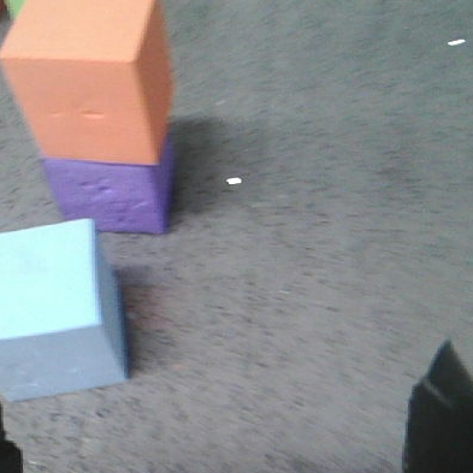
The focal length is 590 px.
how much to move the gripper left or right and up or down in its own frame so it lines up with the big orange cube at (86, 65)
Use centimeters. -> Left: 5.1 centimeters / up: 6.5 centimeters.
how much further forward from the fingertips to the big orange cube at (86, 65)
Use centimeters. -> 17.0 centimeters.
